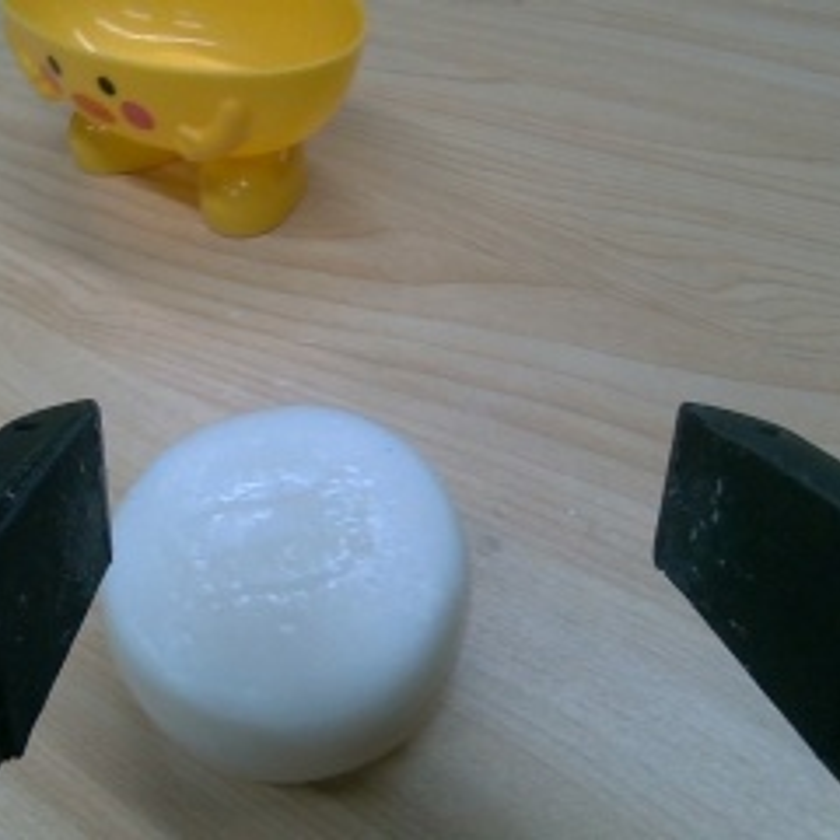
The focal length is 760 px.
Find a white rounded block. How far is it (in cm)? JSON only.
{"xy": [288, 575], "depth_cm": 12.5}
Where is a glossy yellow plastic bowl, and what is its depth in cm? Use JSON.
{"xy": [204, 82], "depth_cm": 19.1}
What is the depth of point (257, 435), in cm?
14.3
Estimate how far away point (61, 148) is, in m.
0.269
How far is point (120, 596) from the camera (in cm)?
12.7
